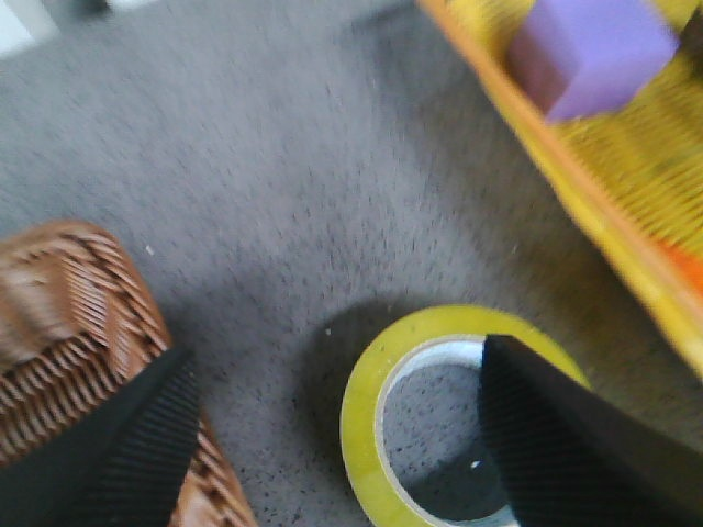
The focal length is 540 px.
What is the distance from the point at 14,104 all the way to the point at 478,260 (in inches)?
13.22

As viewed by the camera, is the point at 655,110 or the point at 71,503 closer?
the point at 71,503

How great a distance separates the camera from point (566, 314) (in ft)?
1.004

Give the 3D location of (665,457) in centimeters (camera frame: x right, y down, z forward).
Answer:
(4.0, 2.8, 7.0)

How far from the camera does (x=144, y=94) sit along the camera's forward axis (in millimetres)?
386

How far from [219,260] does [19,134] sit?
175 millimetres

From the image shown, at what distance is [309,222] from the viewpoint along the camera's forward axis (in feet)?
1.110

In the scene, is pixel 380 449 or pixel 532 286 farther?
pixel 532 286

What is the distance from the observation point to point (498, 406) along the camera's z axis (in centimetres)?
10.4

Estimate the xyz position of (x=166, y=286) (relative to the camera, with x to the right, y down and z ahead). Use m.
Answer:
(-0.109, 0.027, 0.316)

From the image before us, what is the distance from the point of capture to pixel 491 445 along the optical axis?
0.351 feet

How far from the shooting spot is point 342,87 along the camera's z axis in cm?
38.6

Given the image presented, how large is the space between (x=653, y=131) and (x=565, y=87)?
0.075 m

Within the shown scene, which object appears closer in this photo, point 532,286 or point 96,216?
point 532,286

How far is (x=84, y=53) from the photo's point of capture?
404 mm

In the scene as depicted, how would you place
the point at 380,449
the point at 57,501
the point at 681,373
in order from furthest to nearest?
the point at 681,373
the point at 380,449
the point at 57,501

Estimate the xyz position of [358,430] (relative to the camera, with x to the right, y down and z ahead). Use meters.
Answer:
(0.003, 0.085, 0.239)

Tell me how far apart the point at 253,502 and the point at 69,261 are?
5.75 inches

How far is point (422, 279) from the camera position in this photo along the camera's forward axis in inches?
12.59

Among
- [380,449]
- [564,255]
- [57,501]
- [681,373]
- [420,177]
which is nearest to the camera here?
[57,501]

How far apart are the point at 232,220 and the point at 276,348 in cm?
8.9

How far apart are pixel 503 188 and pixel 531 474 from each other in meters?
0.273

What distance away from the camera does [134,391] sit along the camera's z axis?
0.091 metres
